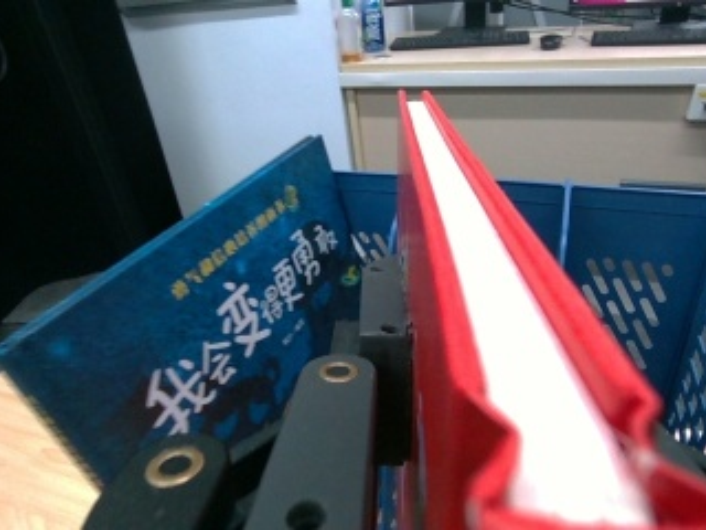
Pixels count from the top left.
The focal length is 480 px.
[request] Is the blue book at x=186, y=341 farther from the camera than the point at x=528, y=76, or is it the other way around?
[reply] point at x=528, y=76
[request] Is the point at x=530, y=126 nearer the camera than the point at x=212, y=396, or is it the reverse?
[reply] point at x=212, y=396
[request] Depth of the point at x=486, y=32 minus depth of the point at x=596, y=226? In millimeters, please. Just the number.
[reply] 1298
[request] how far apart the point at x=486, y=32 and the blue book at x=186, y=341
In millimeters, please. Just the number.
[reply] 1665
[request] Camera-to-point at x=614, y=191 range? In millimeters, please. Just the number.
[reply] 260
[request] What depth does the camera see the point at x=506, y=87 at? In millimeters, please. Just the number.
[reply] 1271
[request] I want to know how far the point at x=530, y=126 is from the point at x=596, y=226. In millimeters, please. Just the number.
[reply] 1144
